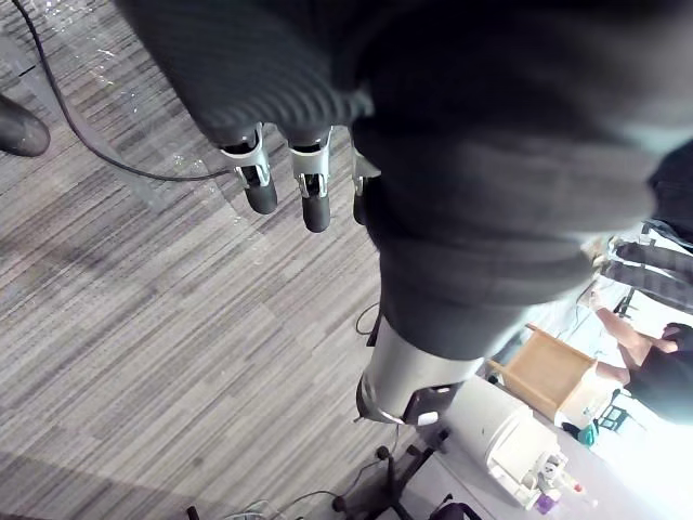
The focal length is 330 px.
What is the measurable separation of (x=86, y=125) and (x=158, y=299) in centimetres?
34.9

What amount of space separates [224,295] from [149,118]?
1.301 feet

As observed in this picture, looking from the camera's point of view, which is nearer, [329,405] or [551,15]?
[551,15]

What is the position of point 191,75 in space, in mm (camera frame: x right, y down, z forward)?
(-32, -39, 64)

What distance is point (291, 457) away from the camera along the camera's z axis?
1276 millimetres

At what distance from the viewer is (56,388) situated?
0.66 meters

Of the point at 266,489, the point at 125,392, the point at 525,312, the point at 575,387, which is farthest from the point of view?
the point at 575,387

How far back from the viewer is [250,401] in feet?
3.29

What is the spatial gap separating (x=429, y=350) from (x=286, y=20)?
2.51 inches

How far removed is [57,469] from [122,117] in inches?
31.15

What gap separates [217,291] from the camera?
2.538 feet

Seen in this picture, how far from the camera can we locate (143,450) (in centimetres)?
84.9

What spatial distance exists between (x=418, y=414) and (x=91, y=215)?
690 millimetres

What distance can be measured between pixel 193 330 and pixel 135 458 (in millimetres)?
394

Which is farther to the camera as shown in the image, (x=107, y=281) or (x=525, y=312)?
(x=107, y=281)

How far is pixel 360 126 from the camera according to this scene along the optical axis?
0.05m

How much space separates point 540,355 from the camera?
1.92 metres

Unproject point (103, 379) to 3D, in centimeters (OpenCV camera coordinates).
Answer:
(-54.9, 23.4, 71.0)

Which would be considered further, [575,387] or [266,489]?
[575,387]

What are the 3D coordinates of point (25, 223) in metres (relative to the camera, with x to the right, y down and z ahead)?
(-0.534, -0.079, 0.522)

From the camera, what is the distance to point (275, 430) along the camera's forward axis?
44.80 inches

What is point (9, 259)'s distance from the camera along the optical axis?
0.53 m

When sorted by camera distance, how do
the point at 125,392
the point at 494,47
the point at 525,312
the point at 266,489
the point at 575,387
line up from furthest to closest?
the point at 575,387
the point at 266,489
the point at 125,392
the point at 525,312
the point at 494,47
